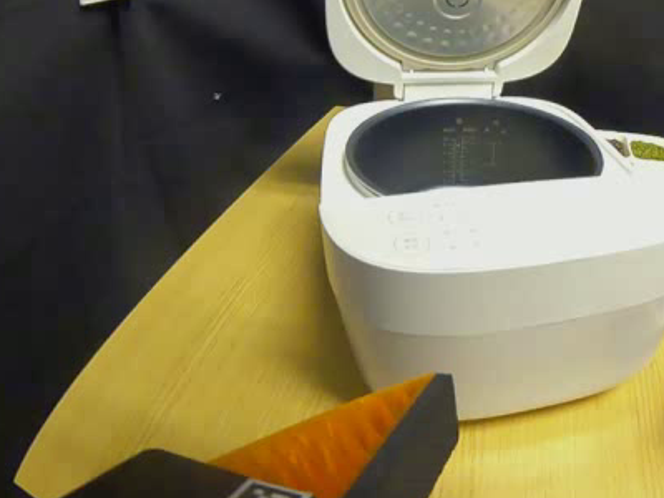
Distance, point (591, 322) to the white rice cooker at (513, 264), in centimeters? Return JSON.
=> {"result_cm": 7.5}
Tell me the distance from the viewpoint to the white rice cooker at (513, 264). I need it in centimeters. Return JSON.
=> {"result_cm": 23.7}
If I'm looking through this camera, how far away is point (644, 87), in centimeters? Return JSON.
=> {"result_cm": 67.7}
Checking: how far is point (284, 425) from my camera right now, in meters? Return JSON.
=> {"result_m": 0.369}
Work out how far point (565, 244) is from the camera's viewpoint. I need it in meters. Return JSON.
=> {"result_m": 0.237}
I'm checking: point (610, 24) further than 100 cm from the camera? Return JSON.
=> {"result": false}
